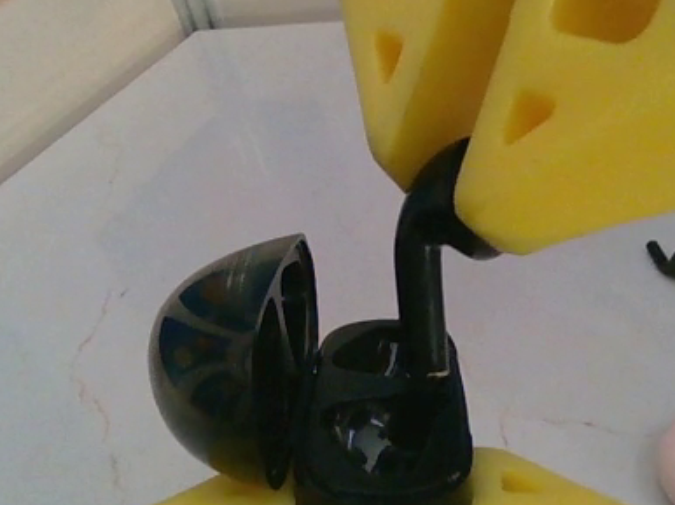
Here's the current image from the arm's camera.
A straight line from the spare earbud at pixel (674, 261) to the black earbud at pixel (422, 280) would be eleven inches long.
A straight line from the surface at (100, 231) to the surface at (418, 60) would be eighteen inches long.
A straight line from the open black charging case at pixel (369, 430) to the surface at (420, 20) would be two inches long.
